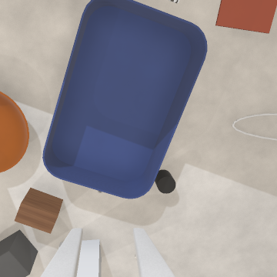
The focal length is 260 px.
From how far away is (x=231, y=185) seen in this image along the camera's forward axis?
0.479 m

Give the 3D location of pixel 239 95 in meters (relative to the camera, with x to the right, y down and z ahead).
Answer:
(0.158, -0.069, 0.437)

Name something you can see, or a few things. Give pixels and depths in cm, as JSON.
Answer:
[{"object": "cylinder", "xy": [165, 181], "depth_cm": 42.8}, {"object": "block", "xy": [39, 210], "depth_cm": 38.9}, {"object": "bin", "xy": [122, 96], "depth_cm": 41.0}, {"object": "box", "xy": [89, 259], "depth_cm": 42.5}]

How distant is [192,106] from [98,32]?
18.5 centimetres

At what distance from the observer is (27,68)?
383mm

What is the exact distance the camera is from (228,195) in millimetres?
483

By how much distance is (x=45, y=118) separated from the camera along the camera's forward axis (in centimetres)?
40.6

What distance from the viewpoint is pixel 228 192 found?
482mm

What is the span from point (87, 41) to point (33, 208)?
266 millimetres

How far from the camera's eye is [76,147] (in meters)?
0.422

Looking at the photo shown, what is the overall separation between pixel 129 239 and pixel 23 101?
308 mm

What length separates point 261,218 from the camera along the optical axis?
0.504m

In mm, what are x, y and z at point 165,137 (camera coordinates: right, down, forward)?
(39, -2, 401)

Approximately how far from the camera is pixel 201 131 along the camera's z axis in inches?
17.51

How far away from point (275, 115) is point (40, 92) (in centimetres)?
37.6
